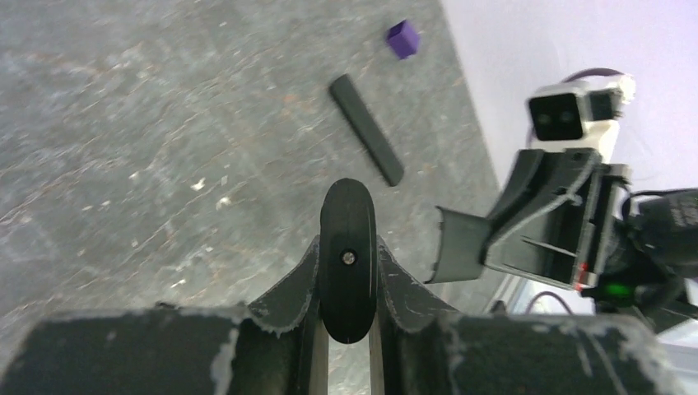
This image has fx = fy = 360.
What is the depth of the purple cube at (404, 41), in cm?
52.9
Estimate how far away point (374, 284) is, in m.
0.096
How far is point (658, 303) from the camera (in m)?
0.301
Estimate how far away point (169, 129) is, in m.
0.274
